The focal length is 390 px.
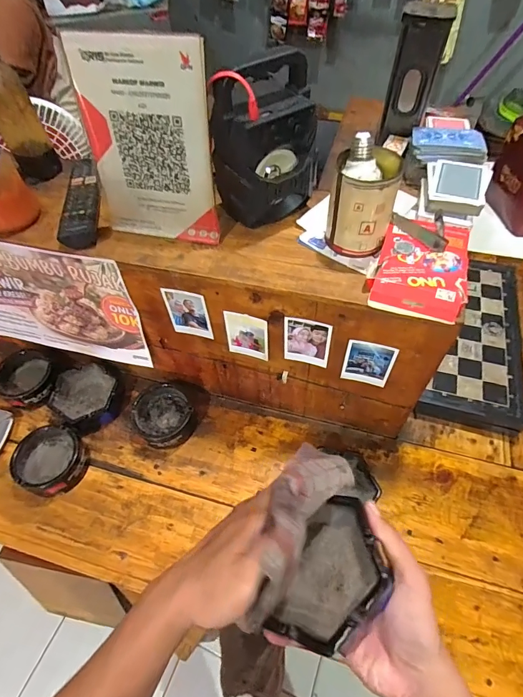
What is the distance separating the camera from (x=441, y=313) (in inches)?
16.35

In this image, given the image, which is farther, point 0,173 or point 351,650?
point 0,173

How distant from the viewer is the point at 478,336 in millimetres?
715

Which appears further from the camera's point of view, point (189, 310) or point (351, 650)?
point (189, 310)

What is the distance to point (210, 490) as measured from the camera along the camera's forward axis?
621mm

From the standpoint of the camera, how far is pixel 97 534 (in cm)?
58.9

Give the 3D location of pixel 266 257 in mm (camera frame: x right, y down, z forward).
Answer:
(7, -112, 484)

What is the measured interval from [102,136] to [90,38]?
0.292 feet

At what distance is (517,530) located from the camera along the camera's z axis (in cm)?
57.1

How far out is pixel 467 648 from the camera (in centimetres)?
49.3

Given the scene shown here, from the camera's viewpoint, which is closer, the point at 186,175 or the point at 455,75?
the point at 186,175

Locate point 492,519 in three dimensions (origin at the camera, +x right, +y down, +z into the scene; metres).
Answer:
(0.339, 0.251, 0.578)

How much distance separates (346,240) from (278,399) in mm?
303

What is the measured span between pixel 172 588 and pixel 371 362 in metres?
0.339

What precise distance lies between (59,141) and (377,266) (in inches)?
25.97

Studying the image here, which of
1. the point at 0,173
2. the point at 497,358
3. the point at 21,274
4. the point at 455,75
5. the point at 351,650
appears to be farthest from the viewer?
the point at 455,75

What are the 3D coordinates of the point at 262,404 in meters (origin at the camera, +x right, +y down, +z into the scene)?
(0.002, 0.097, 0.686)

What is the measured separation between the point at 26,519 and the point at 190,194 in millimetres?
538

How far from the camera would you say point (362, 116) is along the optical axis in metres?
0.695

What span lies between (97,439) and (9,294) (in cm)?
27.4

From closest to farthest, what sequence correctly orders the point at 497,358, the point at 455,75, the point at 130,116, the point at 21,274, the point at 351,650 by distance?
the point at 351,650 → the point at 130,116 → the point at 21,274 → the point at 497,358 → the point at 455,75

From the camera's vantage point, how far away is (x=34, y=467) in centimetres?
63.2

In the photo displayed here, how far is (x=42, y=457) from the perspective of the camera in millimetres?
648
